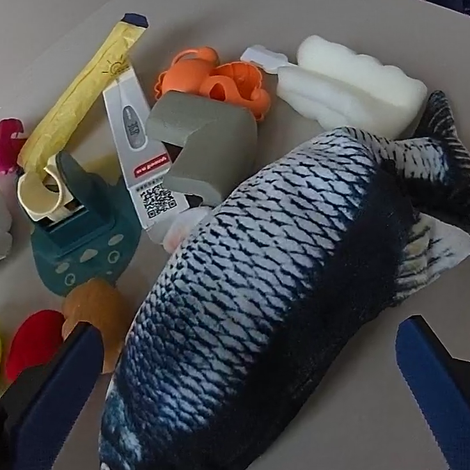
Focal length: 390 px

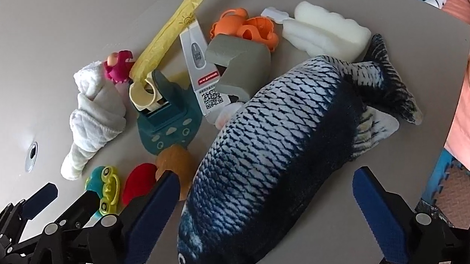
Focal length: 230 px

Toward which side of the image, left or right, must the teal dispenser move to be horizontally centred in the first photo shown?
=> right
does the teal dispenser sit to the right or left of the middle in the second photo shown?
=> left
